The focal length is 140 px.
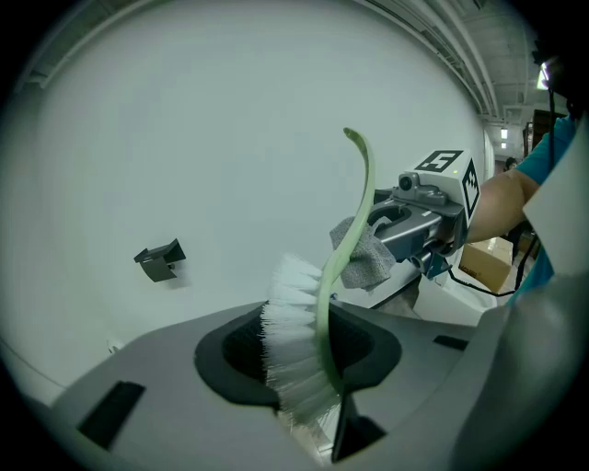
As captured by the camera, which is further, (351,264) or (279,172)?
(279,172)

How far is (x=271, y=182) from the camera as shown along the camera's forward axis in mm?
521

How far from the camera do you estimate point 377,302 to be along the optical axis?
1094 mm

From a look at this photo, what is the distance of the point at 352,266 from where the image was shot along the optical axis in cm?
12.0

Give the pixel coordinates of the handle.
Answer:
[369, 195]

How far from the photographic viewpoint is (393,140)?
1.936 feet

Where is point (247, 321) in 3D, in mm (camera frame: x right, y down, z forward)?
(-28, 53, 73)

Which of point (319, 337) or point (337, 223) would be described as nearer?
point (319, 337)

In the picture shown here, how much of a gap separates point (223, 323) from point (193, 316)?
2.891 feet

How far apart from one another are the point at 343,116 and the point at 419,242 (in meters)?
0.663

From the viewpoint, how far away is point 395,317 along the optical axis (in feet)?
0.203

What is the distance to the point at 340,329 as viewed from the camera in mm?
77

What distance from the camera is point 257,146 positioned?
0.458 m

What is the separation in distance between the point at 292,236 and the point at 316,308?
542 mm

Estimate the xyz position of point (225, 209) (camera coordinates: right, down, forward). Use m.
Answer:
(-0.268, -0.099, 0.507)

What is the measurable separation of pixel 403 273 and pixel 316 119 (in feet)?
4.658

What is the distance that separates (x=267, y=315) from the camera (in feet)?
0.267

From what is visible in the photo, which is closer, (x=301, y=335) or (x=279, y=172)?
(x=301, y=335)

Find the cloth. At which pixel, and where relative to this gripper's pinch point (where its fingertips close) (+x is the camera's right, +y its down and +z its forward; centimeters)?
(366, 258), offset (5.5, -3.2, 0.0)
